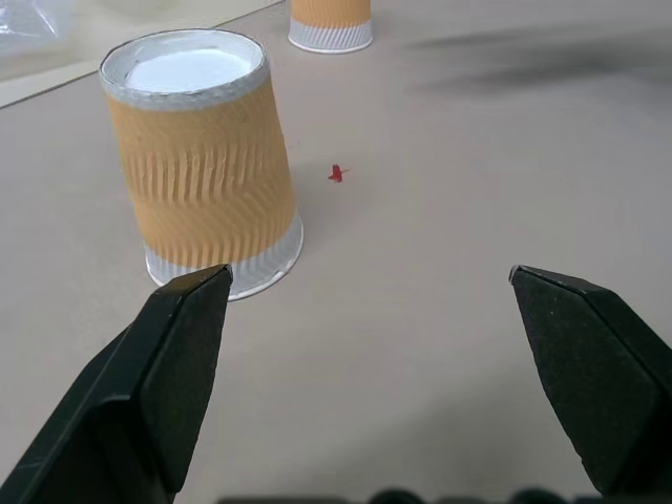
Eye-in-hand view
Find the distance between the surface at (x=393, y=295) and the surface at (x=407, y=212). Roughly is fine. Reply in plain English.
=> Looks like 5 cm.
The surface at (x=446, y=255) is how far from the surface at (x=467, y=422)? Roughly is fine. Reply in plain English.
=> roughly 8 cm
Compute the depth of the surface at (x=407, y=212) in camera coordinates. Roughly is fine. Reply in plain English.
=> The camera is 21 cm from the surface at (x=407, y=212).
